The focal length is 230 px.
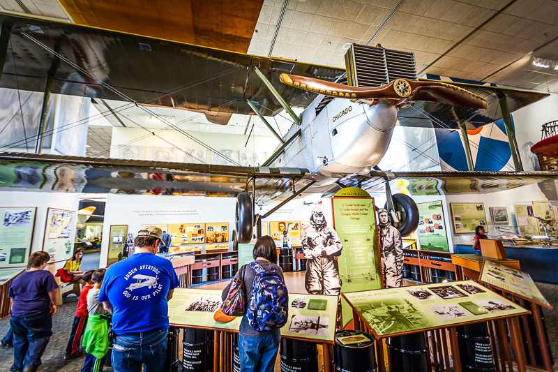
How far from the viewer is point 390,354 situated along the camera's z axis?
200cm

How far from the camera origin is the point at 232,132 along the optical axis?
11.1 meters

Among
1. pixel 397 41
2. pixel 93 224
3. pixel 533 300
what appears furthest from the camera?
pixel 93 224

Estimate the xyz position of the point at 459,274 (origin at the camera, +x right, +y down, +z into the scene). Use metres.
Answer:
(4.09, 2.01, 5.27)

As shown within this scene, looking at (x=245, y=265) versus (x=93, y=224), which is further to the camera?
(x=93, y=224)

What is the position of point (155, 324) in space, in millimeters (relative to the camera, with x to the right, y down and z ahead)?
(-851, 960, 1606)

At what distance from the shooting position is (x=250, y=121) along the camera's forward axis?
9969 mm

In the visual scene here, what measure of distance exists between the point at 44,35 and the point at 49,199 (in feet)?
13.0

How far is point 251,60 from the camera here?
3.83 meters

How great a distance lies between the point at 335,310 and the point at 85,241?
2114 centimetres

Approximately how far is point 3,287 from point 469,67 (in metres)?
12.0

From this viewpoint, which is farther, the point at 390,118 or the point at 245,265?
the point at 390,118

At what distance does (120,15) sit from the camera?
366 cm

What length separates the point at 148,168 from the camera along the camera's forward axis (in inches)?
121

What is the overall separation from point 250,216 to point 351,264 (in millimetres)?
1484

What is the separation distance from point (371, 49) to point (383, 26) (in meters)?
3.25

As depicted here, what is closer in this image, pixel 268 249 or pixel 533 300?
pixel 268 249

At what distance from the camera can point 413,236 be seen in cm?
780

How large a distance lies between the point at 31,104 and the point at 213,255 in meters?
6.26

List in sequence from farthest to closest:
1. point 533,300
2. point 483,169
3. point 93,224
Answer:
point 93,224
point 483,169
point 533,300

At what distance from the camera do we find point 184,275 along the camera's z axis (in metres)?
6.50

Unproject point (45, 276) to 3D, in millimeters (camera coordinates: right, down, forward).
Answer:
(-2486, 966, 2475)

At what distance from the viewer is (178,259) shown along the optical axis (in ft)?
20.0
